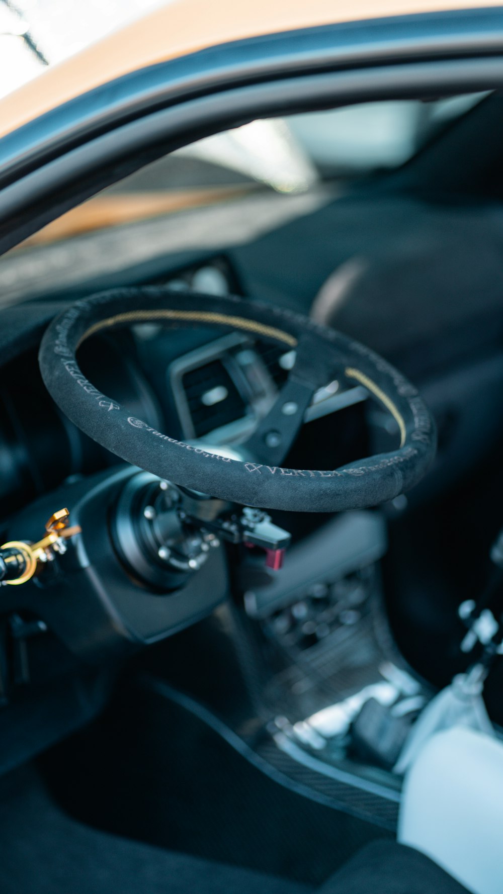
Using depth, how far is the air vent near (x=211, y=398) from the steering wheel spoke near (x=280, y=424), in mm? Answer in JSON. -> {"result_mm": 286}
Width of the air vent near (x=211, y=398) greater than 130 mm? Answer in JSON. -> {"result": false}
